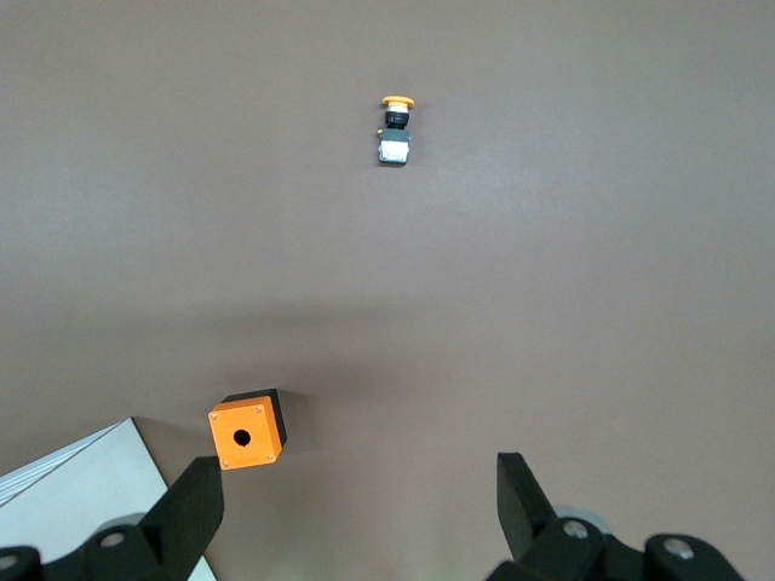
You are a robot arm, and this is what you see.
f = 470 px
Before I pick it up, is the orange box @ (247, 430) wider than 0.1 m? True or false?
False
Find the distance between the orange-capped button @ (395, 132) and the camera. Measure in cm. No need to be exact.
Approx. 56 cm
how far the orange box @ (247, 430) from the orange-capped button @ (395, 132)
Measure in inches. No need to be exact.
Approx. 16 in
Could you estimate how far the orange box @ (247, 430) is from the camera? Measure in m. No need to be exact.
Approx. 0.58 m
